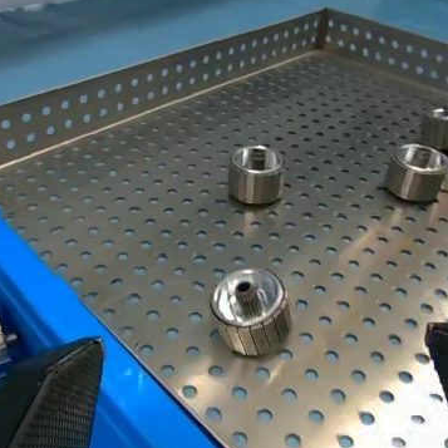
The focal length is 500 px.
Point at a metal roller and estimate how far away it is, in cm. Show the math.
Position in the image: (250, 306)
Opposite edges: (242, 270), (259, 354)
Apparent size = √((259 − 242)² + (354 − 270)²) = 86 px
Actual size ≈ 4.0 cm
Distance from the camera = focal length × actual size ÷ apparent size = 500 × 4.0 ÷ 86 = 23.3 cm
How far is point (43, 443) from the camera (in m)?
0.074
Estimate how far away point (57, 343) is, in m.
0.150
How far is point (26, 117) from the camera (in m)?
0.330
